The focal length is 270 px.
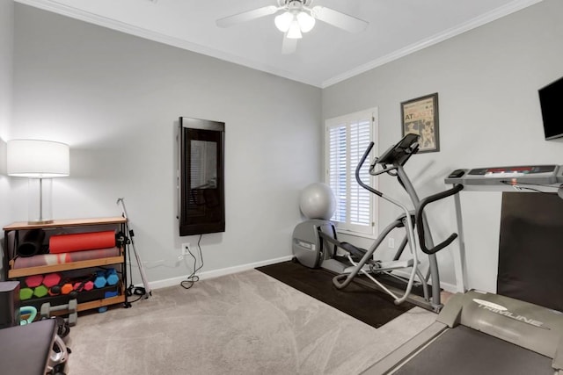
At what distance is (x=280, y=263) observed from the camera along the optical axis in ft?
12.3

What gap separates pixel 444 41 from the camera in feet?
9.21

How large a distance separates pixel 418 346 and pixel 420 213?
91 centimetres

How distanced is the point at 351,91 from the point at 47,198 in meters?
3.71

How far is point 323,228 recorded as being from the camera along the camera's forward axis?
11.5 feet

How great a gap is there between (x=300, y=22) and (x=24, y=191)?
8.96 ft

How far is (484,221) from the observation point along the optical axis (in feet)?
8.25

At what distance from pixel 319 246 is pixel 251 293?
1.11m

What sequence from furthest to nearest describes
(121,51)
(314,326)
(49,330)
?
(121,51), (314,326), (49,330)

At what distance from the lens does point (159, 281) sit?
288cm

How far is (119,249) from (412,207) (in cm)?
314

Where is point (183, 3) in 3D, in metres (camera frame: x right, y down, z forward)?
(-0.87, -1.63, 2.35)

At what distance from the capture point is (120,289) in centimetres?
243

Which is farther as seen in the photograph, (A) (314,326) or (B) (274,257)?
(B) (274,257)

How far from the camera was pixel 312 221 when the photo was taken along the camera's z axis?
357cm

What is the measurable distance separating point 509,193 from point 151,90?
11.7ft

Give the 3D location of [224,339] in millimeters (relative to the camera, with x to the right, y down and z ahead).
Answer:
(-417, 1119, 1950)

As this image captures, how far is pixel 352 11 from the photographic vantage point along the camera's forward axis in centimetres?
245

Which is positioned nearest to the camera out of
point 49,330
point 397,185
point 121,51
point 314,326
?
point 49,330

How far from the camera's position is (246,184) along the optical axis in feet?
11.5

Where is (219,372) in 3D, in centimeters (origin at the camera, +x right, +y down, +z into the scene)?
(-38, 113, 161)

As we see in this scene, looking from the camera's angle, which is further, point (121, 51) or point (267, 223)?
point (267, 223)

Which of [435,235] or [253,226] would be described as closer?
[435,235]
